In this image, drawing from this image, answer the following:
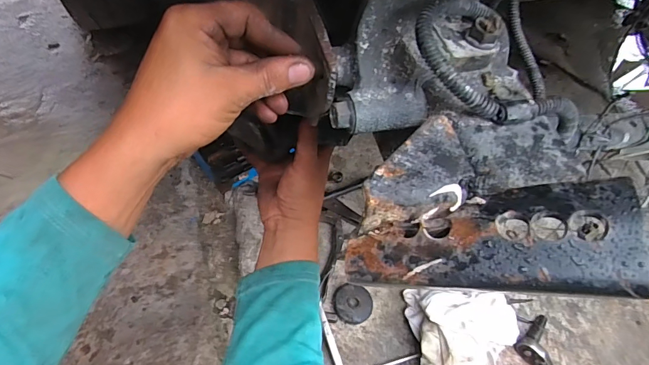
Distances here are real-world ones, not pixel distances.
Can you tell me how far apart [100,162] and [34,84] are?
86.4 cm

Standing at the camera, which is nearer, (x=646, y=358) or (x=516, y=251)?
(x=516, y=251)

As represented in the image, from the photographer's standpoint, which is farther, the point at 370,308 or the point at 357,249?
the point at 370,308

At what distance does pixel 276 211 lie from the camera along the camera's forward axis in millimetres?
417

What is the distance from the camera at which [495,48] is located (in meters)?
0.25

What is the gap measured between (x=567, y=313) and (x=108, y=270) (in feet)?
2.45

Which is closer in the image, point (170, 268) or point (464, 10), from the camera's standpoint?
point (464, 10)

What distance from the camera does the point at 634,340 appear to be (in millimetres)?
713

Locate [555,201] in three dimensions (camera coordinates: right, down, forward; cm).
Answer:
(11.1, 0.8, 19.7)

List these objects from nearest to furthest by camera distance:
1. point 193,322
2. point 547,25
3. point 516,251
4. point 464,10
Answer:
1. point 516,251
2. point 464,10
3. point 193,322
4. point 547,25

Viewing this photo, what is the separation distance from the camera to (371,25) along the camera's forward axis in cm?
25.3

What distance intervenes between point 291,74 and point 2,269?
0.679 feet

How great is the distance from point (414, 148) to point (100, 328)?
63.8 cm

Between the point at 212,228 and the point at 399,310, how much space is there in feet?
1.23

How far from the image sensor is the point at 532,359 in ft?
2.14

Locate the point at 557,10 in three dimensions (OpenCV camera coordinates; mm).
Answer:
(719, -534, 1231)

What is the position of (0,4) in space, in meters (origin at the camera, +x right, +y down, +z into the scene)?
(-0.867, -0.475, 0.976)

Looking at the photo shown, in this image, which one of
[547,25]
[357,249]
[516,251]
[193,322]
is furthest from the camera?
[547,25]

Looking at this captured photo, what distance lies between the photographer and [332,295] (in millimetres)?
676

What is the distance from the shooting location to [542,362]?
2.130ft

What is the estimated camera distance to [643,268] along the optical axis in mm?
174

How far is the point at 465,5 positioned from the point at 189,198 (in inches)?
25.62

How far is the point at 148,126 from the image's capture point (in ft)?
0.75
